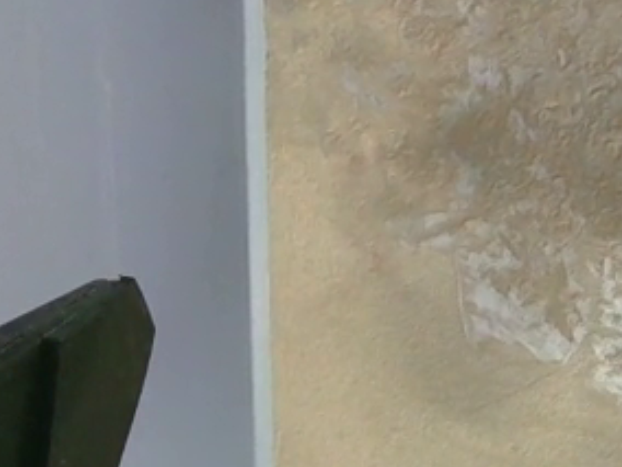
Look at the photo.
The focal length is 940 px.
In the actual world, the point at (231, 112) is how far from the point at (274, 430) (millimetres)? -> 74 mm
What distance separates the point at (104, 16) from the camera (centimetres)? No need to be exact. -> 22 cm
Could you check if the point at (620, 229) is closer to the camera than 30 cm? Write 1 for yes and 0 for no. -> 1
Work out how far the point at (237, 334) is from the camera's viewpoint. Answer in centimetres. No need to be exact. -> 23 cm
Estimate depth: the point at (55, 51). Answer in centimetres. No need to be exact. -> 21 cm
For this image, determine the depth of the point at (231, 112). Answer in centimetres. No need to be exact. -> 21 cm
